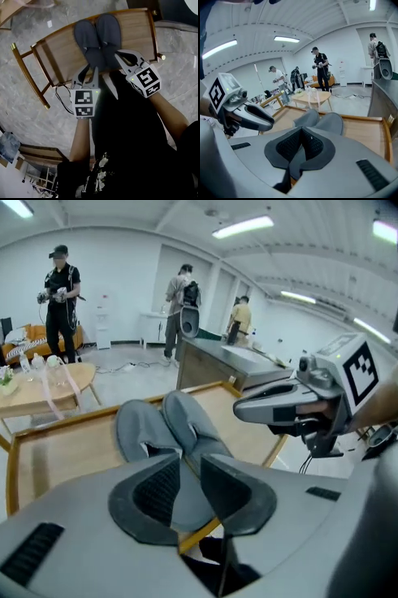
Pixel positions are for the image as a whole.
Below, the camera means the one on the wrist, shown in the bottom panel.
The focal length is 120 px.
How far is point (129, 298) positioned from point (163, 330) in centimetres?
105.9

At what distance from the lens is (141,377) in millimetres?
1578

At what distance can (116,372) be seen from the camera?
153.5cm

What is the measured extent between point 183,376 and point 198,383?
0.516 ft

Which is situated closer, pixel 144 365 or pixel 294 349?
pixel 144 365

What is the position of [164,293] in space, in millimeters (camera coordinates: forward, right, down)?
(2293, -774, -2502)

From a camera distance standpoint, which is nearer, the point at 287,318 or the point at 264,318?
the point at 287,318

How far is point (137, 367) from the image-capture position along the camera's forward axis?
1.752 meters

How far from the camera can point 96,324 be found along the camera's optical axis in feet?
5.588

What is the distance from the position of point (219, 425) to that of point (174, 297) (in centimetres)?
203.0

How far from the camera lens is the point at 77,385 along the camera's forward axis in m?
0.540

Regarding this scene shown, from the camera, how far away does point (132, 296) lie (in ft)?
6.343

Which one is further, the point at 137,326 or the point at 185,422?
the point at 137,326

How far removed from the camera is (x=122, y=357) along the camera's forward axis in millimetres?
1939

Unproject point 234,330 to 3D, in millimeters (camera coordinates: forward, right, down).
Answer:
(806, 261, -492)

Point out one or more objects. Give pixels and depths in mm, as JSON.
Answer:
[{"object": "slippers", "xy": [169, 421], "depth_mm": 254}]

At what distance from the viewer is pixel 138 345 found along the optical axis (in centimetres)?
257.3

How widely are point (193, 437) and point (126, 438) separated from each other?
12.1 cm
